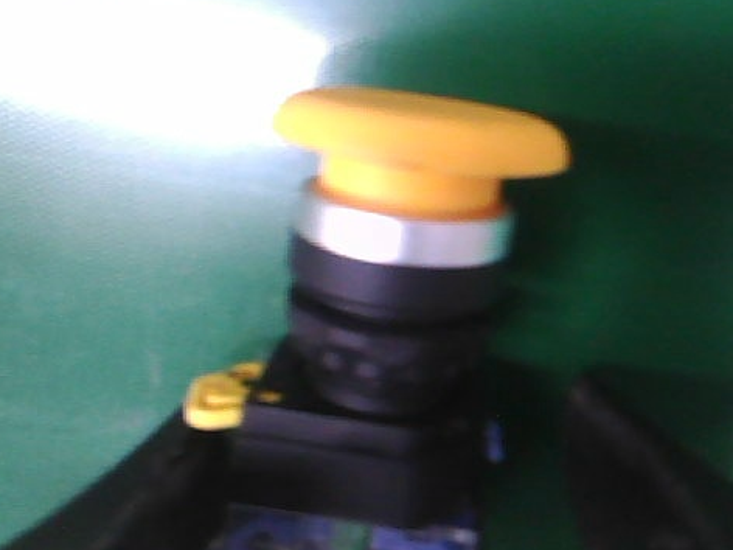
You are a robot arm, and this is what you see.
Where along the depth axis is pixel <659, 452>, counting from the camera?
9.0 cm
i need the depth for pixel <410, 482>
8.9 cm
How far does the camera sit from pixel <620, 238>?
11.8 cm
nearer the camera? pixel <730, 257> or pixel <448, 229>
pixel <448, 229>
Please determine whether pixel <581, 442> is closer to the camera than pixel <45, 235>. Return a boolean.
true
